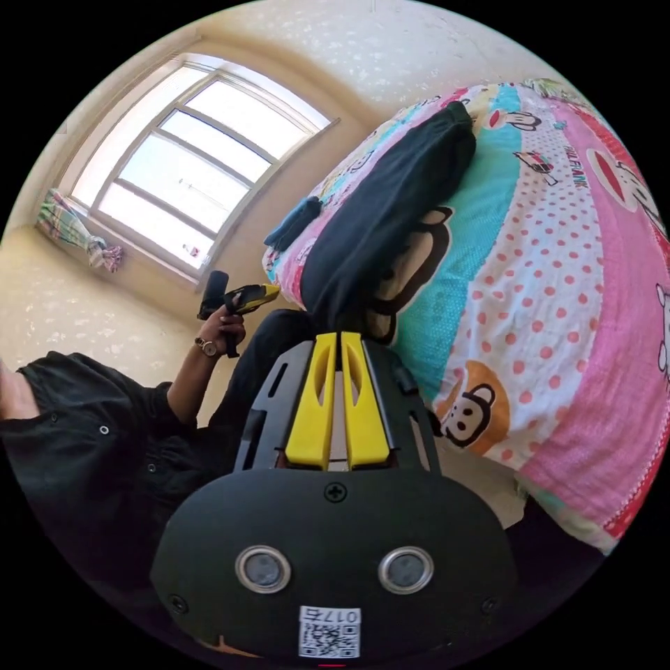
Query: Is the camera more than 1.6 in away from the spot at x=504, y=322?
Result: yes
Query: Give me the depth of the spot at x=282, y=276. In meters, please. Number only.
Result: 0.538
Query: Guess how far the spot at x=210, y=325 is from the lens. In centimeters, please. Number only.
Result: 34.4
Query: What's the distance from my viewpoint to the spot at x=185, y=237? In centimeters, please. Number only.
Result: 111.3
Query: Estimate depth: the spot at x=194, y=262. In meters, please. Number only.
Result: 1.154
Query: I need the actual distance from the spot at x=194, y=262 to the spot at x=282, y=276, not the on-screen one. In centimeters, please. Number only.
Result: 112.2
